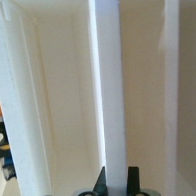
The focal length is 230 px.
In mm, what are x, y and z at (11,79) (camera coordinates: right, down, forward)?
(-61, -13, 176)

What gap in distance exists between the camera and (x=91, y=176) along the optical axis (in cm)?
33.2

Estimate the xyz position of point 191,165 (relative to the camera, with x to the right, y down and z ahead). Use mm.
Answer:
(127, 93, 297)

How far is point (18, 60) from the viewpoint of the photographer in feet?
0.614

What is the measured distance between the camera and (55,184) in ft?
1.034

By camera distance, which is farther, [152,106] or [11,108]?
[152,106]

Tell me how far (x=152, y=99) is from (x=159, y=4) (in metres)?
0.090

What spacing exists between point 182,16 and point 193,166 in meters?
0.193

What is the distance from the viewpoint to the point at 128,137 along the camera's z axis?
30.4cm

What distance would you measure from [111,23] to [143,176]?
0.690 ft

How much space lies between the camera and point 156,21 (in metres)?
0.194

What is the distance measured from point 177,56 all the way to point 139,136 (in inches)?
4.68

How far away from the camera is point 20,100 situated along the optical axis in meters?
0.182

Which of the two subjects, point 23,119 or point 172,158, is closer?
point 23,119

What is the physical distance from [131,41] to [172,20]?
86 mm

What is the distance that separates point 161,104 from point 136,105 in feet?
0.199

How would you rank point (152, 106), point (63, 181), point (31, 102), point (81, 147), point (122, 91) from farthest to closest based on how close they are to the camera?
point (81, 147), point (63, 181), point (152, 106), point (31, 102), point (122, 91)

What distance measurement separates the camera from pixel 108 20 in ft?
0.360

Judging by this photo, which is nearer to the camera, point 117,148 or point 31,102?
point 117,148

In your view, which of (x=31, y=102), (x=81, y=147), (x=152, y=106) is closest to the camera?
(x=31, y=102)

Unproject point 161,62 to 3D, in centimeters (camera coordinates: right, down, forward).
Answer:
(5.6, -3.2, 19.9)

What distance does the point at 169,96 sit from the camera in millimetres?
198

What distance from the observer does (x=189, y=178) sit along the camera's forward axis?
30.5 centimetres
